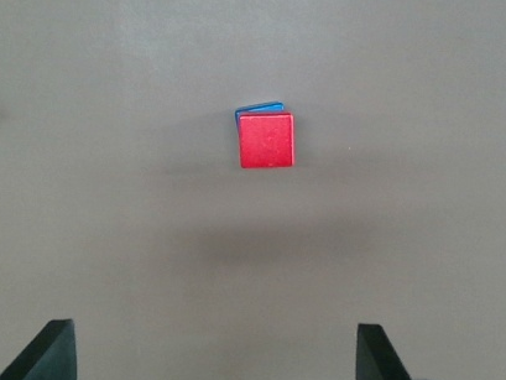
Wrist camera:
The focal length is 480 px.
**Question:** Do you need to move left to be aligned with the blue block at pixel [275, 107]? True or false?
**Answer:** False.

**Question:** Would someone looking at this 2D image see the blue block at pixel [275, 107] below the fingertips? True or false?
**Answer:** False.

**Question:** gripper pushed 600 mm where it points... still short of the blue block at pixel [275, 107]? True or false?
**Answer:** False.

